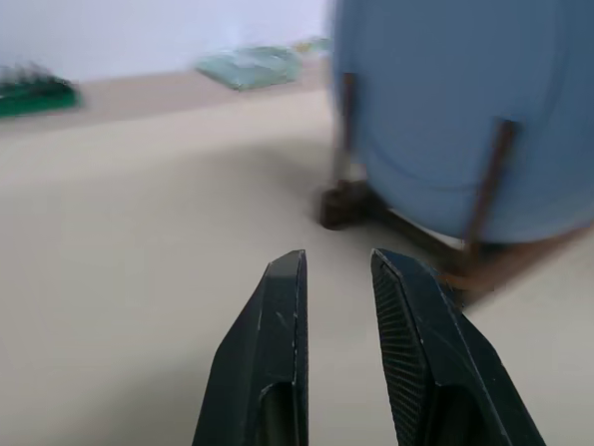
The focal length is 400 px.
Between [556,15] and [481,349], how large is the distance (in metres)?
0.133

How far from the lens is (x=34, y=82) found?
481mm

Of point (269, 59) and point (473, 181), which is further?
point (269, 59)

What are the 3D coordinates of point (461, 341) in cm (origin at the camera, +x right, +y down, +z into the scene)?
(2.7, 1.9, 6.3)

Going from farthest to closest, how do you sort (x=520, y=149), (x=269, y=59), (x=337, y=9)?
1. (x=269, y=59)
2. (x=337, y=9)
3. (x=520, y=149)

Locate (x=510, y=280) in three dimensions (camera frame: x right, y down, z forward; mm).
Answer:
(120, 33, 218)

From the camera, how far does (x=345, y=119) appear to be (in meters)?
0.235

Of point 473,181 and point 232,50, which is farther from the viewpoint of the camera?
point 232,50

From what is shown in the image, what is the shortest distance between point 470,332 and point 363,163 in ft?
0.605

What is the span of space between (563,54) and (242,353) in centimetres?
15.1

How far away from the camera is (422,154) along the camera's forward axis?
0.201 m

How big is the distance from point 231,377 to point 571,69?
0.507 feet

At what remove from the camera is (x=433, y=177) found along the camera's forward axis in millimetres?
200

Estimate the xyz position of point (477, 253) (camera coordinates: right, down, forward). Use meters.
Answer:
(0.089, 0.015, 0.193)

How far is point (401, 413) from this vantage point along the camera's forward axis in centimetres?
6.9

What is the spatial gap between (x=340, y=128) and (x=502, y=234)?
0.360 feet

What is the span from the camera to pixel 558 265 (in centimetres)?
23.3

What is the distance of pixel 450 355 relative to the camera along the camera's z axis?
61 mm

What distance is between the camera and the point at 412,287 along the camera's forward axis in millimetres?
73

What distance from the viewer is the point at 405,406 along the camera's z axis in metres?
0.067

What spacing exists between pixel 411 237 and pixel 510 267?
5.7cm

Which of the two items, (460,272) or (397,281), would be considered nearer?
(397,281)

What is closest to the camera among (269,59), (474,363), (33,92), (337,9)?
(474,363)
